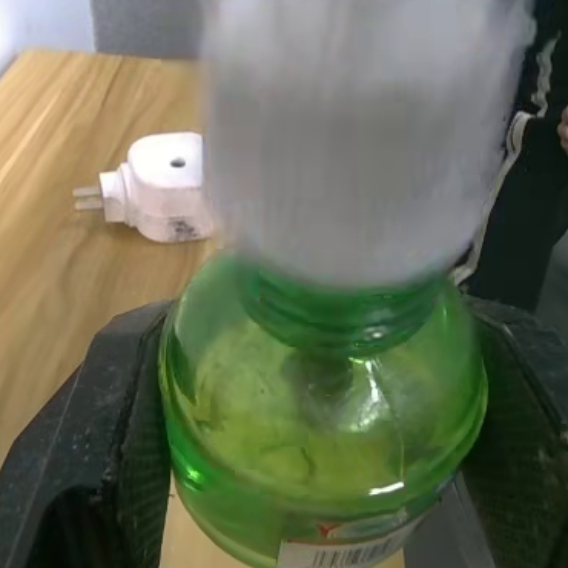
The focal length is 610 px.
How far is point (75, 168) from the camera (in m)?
0.394
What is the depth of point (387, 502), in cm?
6.9
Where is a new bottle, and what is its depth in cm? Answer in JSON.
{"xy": [323, 433], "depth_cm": 6.7}
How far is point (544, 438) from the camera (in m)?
0.064
